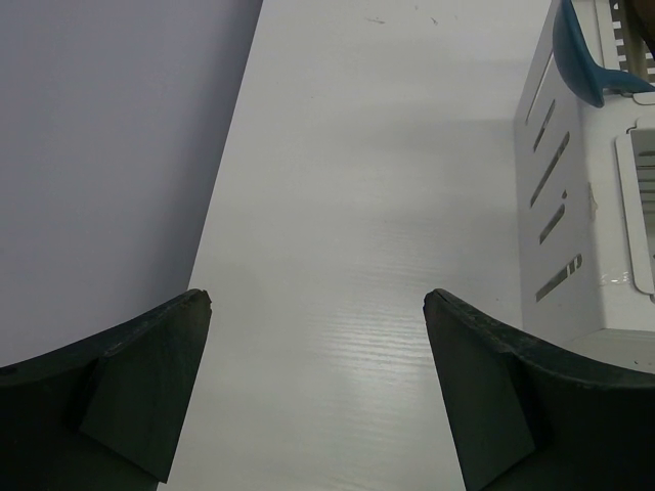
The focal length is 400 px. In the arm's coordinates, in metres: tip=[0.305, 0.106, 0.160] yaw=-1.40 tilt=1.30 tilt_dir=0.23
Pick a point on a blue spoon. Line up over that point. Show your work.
Blue spoon: at (585, 77)
Spot straight below the gripper: (368, 354)
Error right in the picture: about 0.103 m
Error up in the picture: about 0.066 m
Picture right, in the arm's axes = (cos(yaw), sin(yaw)) = (cos(-1.40), sin(-1.40)) = (0.170, -0.985)
Picture up, in the arm's axes = (-sin(yaw), cos(yaw)) = (0.985, 0.170)
Move = error right * picture right + error up * picture up = 0.103 * (0.170, -0.985) + 0.066 * (0.985, 0.170) = (0.083, -0.090) m
Target = tip + move = (0.305, 0.106) + (0.083, -0.090) = (0.388, 0.016) m
Length of the move = sqrt(0.083^2 + (-0.090)^2) = 0.122 m
Already lined up (within 0.02 m)? 0.122 >= 0.02, so no
